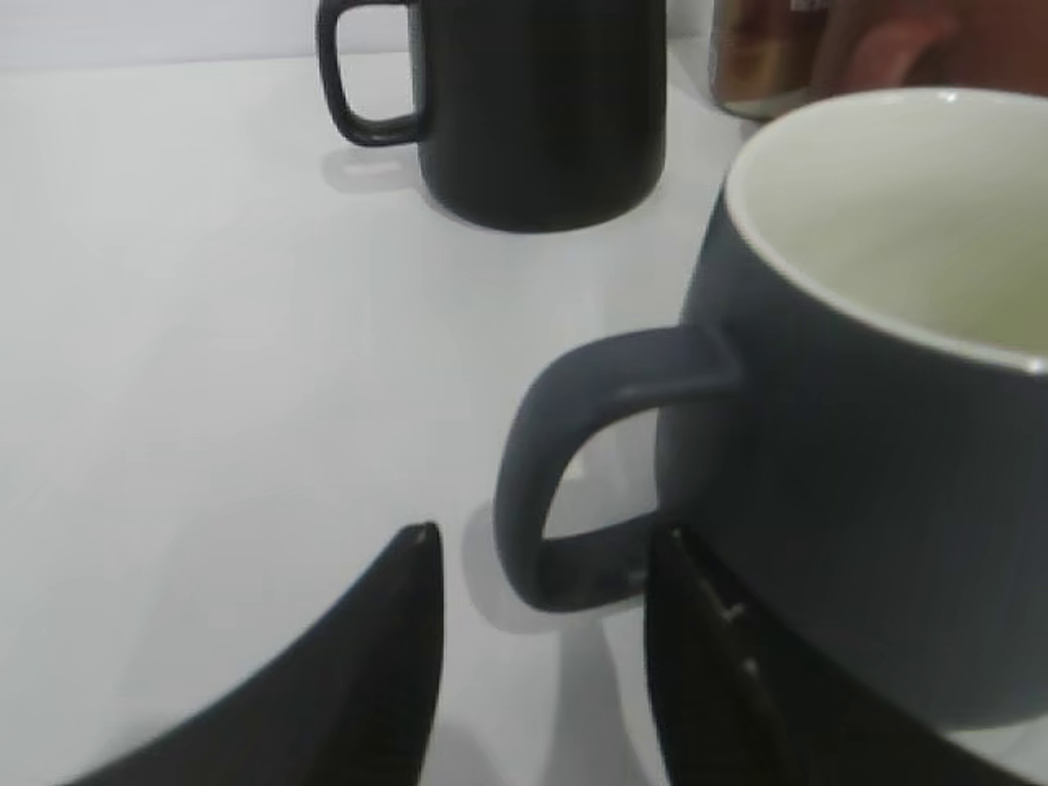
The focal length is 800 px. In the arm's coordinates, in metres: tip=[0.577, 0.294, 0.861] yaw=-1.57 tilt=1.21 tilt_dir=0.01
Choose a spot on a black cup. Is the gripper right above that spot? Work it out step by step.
Black cup: pixel (536, 126)
Going straight down, the gripper lands at: (541, 701)
Error right in the picture ≈ 0.000 m
Error up in the picture ≈ 0.166 m
Picture right, in the arm's axes = (cos(yaw), sin(yaw)) = (cos(-1.57), sin(-1.57)) = (0.001, -1.000)
Picture up, in the arm's axes = (-sin(yaw), cos(yaw)) = (1.000, 0.001)
Move = error right × picture right + error up × picture up = 0.000 × (0.001, -1.000) + 0.166 × (1.000, 0.001) = (0.166, 0.000) m
Target = tip + move = (0.577, 0.294) + (0.166, 0.000) = (0.743, 0.294) m
Distance to move = √(0.166² + 0.000²) = 0.166 m
Lined up (within 0.02 m)? 0.166 ≥ 0.02, so no
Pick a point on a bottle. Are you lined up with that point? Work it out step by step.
Bottle: pixel (765, 40)
Going straight down, the gripper lands at: (541, 701)
Error right in the picture ≈ 0.088 m
Error up in the picture ≈ 0.247 m
Picture right, in the arm's axes = (cos(yaw), sin(yaw)) = (cos(-1.57), sin(-1.57)) = (0.001, -1.000)
Picture up, in the arm's axes = (-sin(yaw), cos(yaw)) = (1.000, 0.001)
Move = error right × picture right + error up × picture up = 0.088 × (0.001, -1.000) + 0.247 × (1.000, 0.001) = (0.247, -0.088) m
Target = tip + move = (0.577, 0.294) + (0.247, -0.088) = (0.824, 0.206) m
Distance to move = √(0.247² + (-0.088)²) = 0.262 m
Lined up (within 0.02 m)? 0.262 ≥ 0.02, so no
